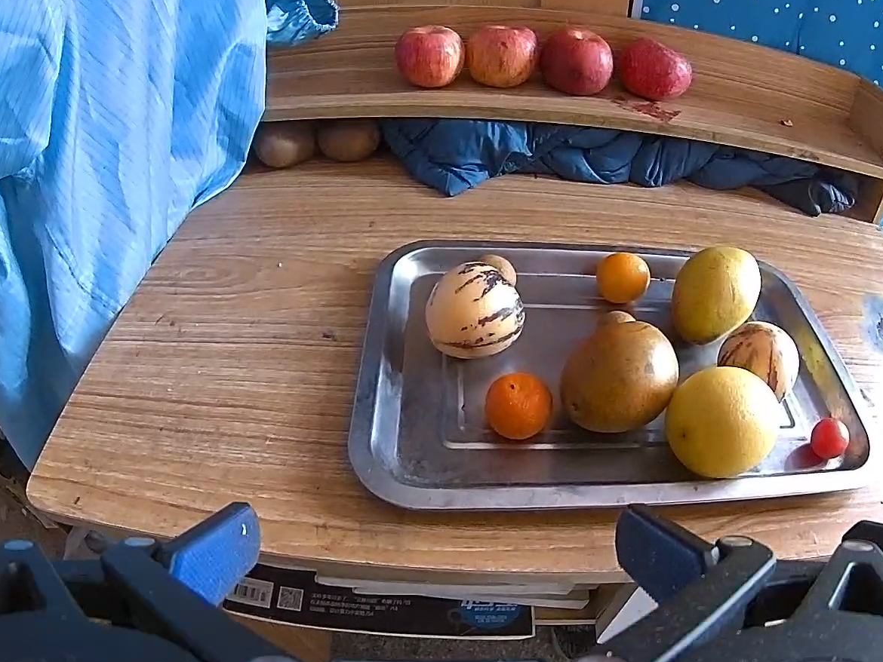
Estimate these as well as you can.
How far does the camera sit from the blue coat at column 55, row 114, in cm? 27.0 cm
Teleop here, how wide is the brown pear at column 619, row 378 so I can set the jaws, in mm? 54 mm
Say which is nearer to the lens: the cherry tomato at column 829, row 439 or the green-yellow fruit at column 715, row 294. the cherry tomato
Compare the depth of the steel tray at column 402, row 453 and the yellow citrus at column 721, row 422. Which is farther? the steel tray
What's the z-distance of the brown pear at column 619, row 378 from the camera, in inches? 10.1 in
